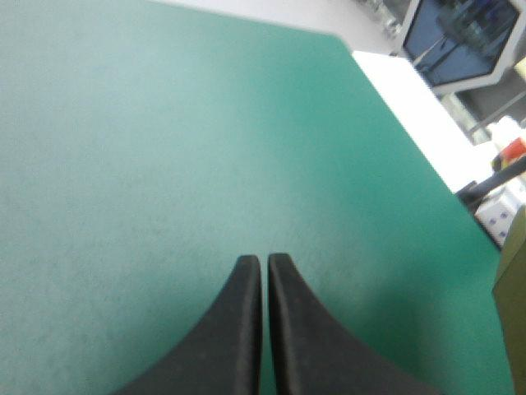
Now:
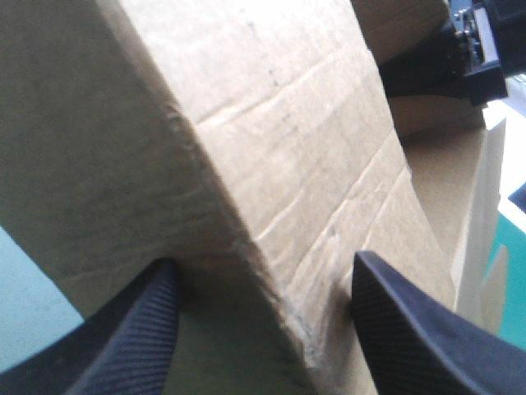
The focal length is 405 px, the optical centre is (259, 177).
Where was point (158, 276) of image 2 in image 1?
on the gripper
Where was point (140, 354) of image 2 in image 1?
on the gripper
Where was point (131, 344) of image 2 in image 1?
on the gripper
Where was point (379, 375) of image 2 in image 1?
on the gripper
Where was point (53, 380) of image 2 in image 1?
on the gripper
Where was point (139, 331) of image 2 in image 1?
on the gripper
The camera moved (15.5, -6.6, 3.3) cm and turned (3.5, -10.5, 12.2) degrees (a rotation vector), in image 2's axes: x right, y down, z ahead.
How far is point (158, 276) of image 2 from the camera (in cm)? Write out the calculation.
In image 1: it moves with the camera, so can't triangulate
Depth by eye ≈ 10.2 cm
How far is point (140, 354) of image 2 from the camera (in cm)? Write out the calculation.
In image 1: it moves with the camera, so can't triangulate
Depth by eye ≈ 8.7 cm
